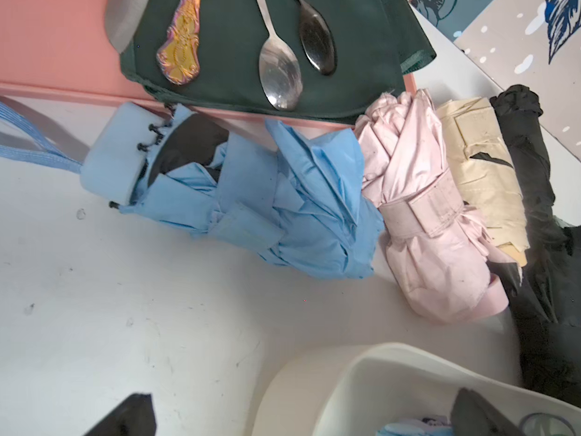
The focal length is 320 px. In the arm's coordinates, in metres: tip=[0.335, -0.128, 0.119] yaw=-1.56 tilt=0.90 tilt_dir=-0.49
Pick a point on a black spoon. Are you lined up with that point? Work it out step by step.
Black spoon: pixel (317, 42)
Where the gripper would land if lowered vertically: (210, 367)
Error right in the image: about 0.068 m
Error up in the image: about 0.240 m
Image right, in the arm's axes = (cos(yaw), sin(yaw)) = (cos(-1.56), sin(-1.56)) = (0.011, -1.000)
Image up, in the arm's axes = (-sin(yaw), cos(yaw)) = (1.000, 0.011)
Move = error right * image right + error up * image up = 0.068 * (0.011, -1.000) + 0.240 * (1.000, 0.011) = (0.241, -0.065) m
Goal = tip + move = (0.335, -0.128) + (0.241, -0.065) = (0.576, -0.193) m
Distance to move = sqrt(0.241^2 + (-0.065)^2) = 0.250 m
Lined up (within 0.02 m)? 0.250 >= 0.02, so no
